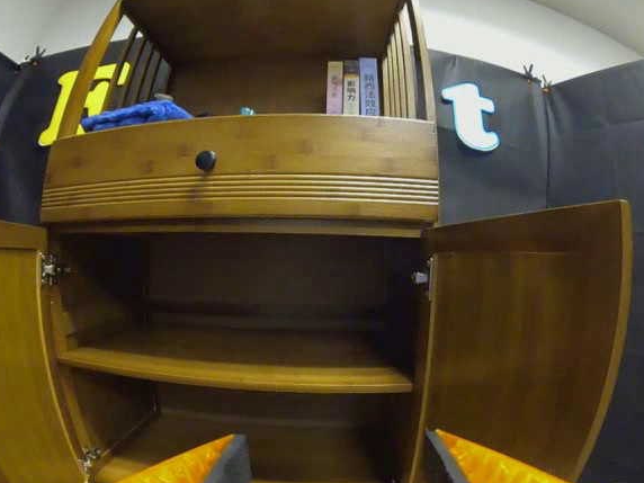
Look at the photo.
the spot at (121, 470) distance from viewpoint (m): 0.451
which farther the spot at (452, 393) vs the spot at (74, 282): spot at (74, 282)
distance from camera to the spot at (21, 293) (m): 0.352
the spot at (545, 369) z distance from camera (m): 0.200
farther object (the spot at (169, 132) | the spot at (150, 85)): spot at (150, 85)
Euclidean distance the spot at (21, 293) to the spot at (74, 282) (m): 0.128
